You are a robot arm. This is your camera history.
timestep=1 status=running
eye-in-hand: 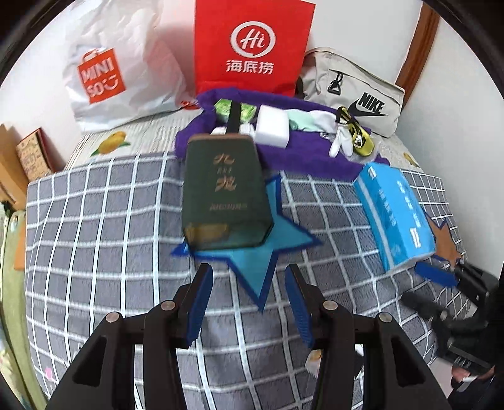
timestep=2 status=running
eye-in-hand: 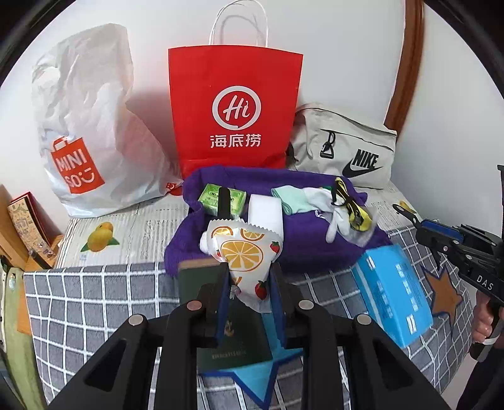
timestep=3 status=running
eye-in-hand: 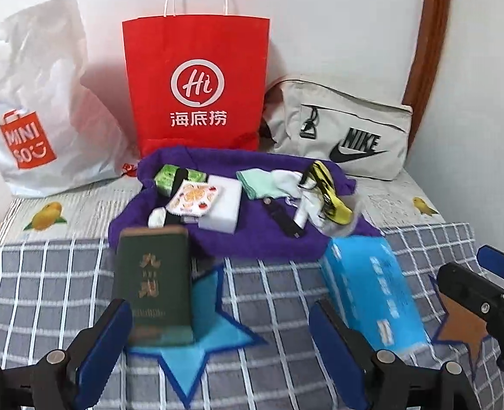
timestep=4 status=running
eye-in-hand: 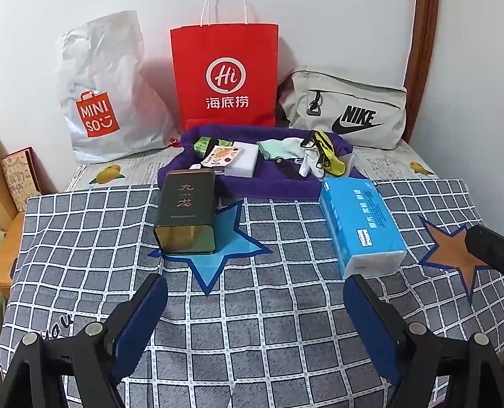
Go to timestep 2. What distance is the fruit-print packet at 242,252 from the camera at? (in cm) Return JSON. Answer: {"answer_cm": 12.0}
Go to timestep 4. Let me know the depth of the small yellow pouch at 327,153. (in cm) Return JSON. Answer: {"answer_cm": 43.7}
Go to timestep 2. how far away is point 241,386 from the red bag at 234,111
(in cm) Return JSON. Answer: {"answer_cm": 40.5}
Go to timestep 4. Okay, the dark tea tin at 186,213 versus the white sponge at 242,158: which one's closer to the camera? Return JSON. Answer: {"answer": "dark tea tin"}
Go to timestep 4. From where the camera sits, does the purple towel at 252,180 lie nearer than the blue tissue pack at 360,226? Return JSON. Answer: {"answer": false}
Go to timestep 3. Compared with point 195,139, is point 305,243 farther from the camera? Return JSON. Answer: {"answer": false}
